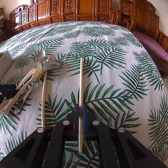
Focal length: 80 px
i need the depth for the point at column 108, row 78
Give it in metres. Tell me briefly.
In camera coordinates, the point at column 108, row 78 has a depth of 0.17 metres.

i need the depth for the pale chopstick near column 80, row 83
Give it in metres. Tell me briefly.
In camera coordinates, the pale chopstick near column 80, row 83 has a depth of 0.15 metres.

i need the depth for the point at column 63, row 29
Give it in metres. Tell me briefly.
In camera coordinates, the point at column 63, row 29 has a depth of 0.36 metres.

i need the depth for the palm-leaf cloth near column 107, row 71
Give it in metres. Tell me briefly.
In camera coordinates, the palm-leaf cloth near column 107, row 71 has a depth of 0.18 metres.

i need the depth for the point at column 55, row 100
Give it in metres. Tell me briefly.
In camera coordinates, the point at column 55, row 100 has a depth of 0.14 metres.

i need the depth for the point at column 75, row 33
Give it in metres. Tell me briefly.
In camera coordinates, the point at column 75, row 33 has a depth of 0.31 metres.

